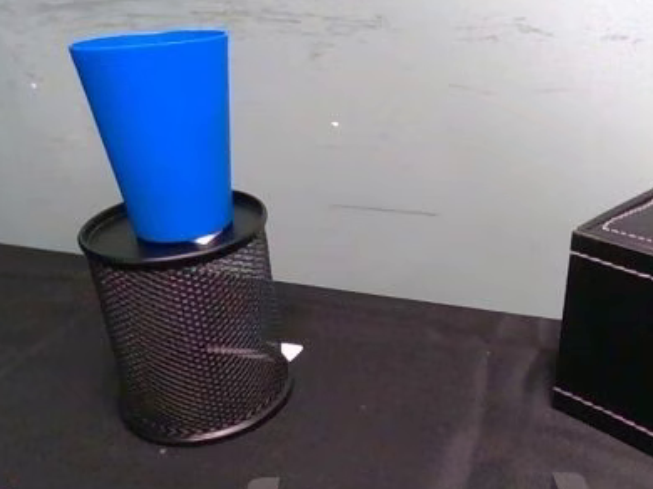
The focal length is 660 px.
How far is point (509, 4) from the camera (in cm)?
57.3
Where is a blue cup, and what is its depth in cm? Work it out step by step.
Pixel: (154, 87)
Edges: (100, 138), (227, 134)
Size in pixels = sqrt((227 - 100)^2 + (138 - 134)^2) = 127 px
Physical size: about 5.1 cm
Distance from the camera = focal length * physical size / size in pixels = 660 * 5.1 / 127 = 26.5 cm
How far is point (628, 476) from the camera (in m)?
0.284
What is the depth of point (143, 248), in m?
0.282
